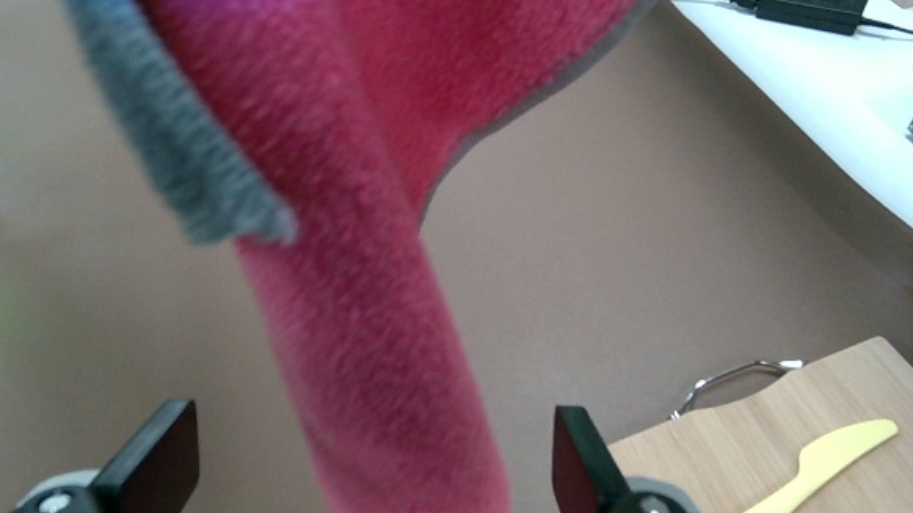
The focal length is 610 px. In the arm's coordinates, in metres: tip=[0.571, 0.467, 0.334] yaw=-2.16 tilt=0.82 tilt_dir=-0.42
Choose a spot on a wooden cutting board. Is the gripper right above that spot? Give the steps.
Wooden cutting board: at (728, 454)
Where the gripper would land: (381, 417)
Offset right in the picture ≈ 0.173 m
Offset up in the picture ≈ 0.069 m (measured in the arm's xy plane; from this camera angle, the point appears below the landing spot)
Picture right, in the arm's axes = (cos(yaw), sin(yaw)) = (cos(-2.16), sin(-2.16)) = (-0.556, -0.831)
Picture up, in the arm's axes = (-sin(yaw), cos(yaw)) = (0.831, -0.556)
Move = offset right * picture right + offset up * picture up = 0.173 * (-0.556, -0.831) + 0.069 * (0.831, -0.556) = (-0.039, -0.182) m
Goal = tip + move = (0.571, 0.467) + (-0.039, -0.182) = (0.532, 0.285) m
Distance to move = sqrt((-0.039)^2 + (-0.182)^2) = 0.186 m
Lined up (within 0.02 m)? 0.186 >= 0.02, so no
